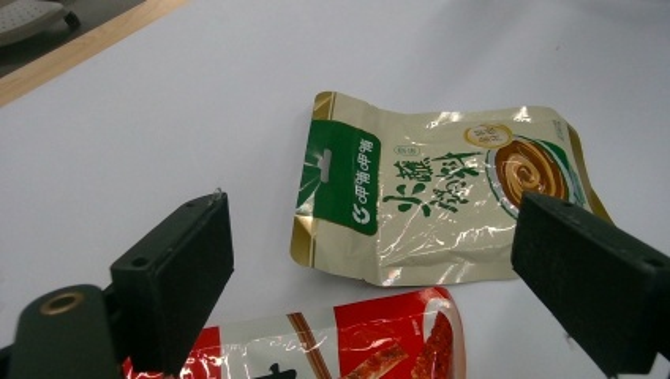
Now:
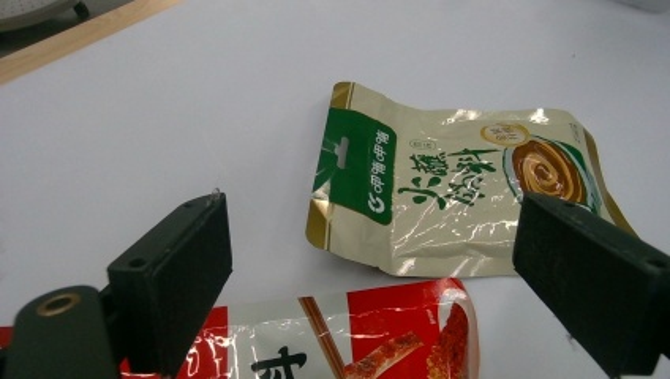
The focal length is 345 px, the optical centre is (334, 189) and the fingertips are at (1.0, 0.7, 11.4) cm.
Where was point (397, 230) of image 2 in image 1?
[382, 239]
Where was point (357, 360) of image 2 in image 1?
[345, 375]
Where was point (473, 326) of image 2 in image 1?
[458, 334]
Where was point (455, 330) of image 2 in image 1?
[439, 340]
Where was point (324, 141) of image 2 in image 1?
[307, 154]
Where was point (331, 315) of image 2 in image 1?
[319, 329]
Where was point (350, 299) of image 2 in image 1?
[336, 313]
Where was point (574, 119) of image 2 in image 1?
[558, 115]
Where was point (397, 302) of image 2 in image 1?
[383, 314]
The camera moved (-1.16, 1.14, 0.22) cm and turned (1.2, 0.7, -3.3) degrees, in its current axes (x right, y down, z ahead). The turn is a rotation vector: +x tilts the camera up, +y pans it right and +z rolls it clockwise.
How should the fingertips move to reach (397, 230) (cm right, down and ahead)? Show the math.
Match in image 1: (382, 239)
Lens distortion: small
Without the rotation = (382, 239) rotated by (-1.2, -0.7, 3.3) degrees = (375, 249)
Parallax in x = 375 - 397 = -22 px
Pixels from centre = 375 - 334 = 41 px
Depth = (focal length * move right - pixels from centre * move ahead) / parallax = (345 * (-1.16) - 41 * 0.22) / (-22) = (-400.2 - 9.02) / (-22) = -409.22 / (-22) = 18.6 cm
Right of the camera = (x - centre x) * depth / focal length = (397 - 334) * 18.6 / 345 = 3.4 cm
Down from the camera = (y - centre y) * depth / focal length = (230 - 189) * 18.6 / 345 = 2.2 cm
Offset = (right, down, depth) - fingertips = (3.4, 2.2, 18.6) - (1.0, 0.7, 11.4) = (2.4, 1.5, 7.2) cm
Between the fingers? no
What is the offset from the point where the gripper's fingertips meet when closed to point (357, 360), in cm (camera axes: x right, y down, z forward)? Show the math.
Match in image 1: (345, 375)
Lens distortion: small
Without the rotation = (345, 375) rotated by (-1.2, -0.7, 3.3) degrees = (330, 385)
Parallax in x = 330 - 357 = -27 px
Pixels from centre = 330 - 334 = -4 px
Depth = (focal length * move right - pixels from centre * move ahead) / parallax = (345 * (-1.16) - (-4) * 0.22) / (-27) = (-400.2 - (-0.88)) / (-27) = -399.32 / (-27) = 14.8 cm
Right of the camera = (x - centre x) * depth / focal length = (357 - 334) * 14.8 / 345 = 1.0 cm
Down from the camera = (y - centre y) * depth / focal length = (360 - 189) * 14.8 / 345 = 7.3 cm
Offset = (right, down, depth) - fingertips = (1.0, 7.3, 14.8) - (1.0, 0.7, 11.4) = (0.0, 6.6, 3.4) cm
Between the fingers? no
